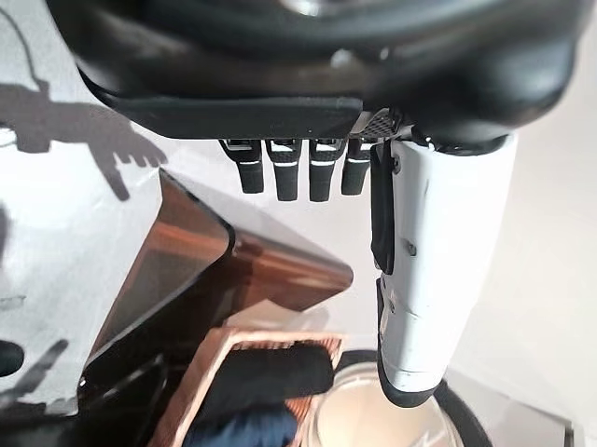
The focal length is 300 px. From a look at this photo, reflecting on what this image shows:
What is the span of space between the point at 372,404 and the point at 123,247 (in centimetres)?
57.0

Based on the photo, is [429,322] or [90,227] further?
[90,227]

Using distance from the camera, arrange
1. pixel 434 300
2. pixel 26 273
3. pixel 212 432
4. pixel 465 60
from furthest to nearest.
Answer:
pixel 26 273 → pixel 212 432 → pixel 434 300 → pixel 465 60

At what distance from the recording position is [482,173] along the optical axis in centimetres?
6.6

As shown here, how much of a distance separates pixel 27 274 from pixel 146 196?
235 millimetres

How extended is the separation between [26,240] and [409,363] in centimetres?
66.1

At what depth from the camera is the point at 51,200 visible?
527 mm

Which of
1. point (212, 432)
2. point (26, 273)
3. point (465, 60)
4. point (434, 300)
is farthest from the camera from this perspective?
point (26, 273)

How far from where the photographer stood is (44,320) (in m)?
0.551

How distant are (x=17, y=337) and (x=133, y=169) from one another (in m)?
0.360

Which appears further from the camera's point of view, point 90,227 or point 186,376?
point 90,227

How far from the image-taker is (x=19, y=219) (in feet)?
1.650

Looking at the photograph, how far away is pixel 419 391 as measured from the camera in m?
0.108

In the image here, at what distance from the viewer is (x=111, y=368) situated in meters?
0.516

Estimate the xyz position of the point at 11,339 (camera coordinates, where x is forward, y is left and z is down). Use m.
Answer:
(0.522, 0.516, 0.211)

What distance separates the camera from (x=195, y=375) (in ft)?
1.181

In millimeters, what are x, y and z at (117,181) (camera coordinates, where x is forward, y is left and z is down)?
(591, 371, -74)

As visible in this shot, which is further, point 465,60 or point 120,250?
point 120,250

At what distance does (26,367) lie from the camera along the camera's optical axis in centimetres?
54.3

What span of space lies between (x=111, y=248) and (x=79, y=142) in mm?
208

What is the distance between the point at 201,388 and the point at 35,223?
0.429 meters

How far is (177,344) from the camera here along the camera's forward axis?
404 mm

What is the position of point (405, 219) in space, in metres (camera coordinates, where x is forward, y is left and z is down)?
(0.077, -0.025, 0.000)
